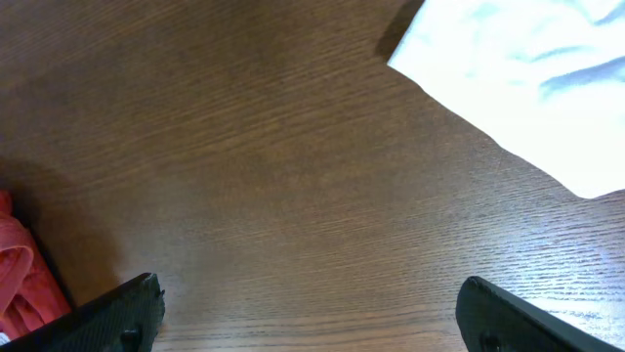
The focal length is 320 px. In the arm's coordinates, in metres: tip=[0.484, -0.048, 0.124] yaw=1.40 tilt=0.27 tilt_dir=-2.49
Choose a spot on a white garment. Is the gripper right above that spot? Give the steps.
White garment: pixel (518, 62)
Where the gripper would land: (348, 180)
Offset right in the picture ≈ 0.090 m
Offset up in the picture ≈ 0.075 m
Picture right, in the arm's axes = (cos(yaw), sin(yaw)) = (cos(1.40), sin(1.40)) = (0.170, 0.985)
Picture up, in the arm's axes = (-sin(yaw), cos(yaw)) = (-0.985, 0.170)
Move = offset right × picture right + offset up × picture up = 0.090 × (0.170, 0.985) + 0.075 × (-0.985, 0.170) = (-0.059, 0.101) m
New position = tip + move = (0.484, -0.048) + (-0.059, 0.101) = (0.425, 0.053) m
Length of the move = √((-0.059)² + 0.101²) = 0.117 m
Lined up (within 0.02 m)? 0.117 ≥ 0.02, so no
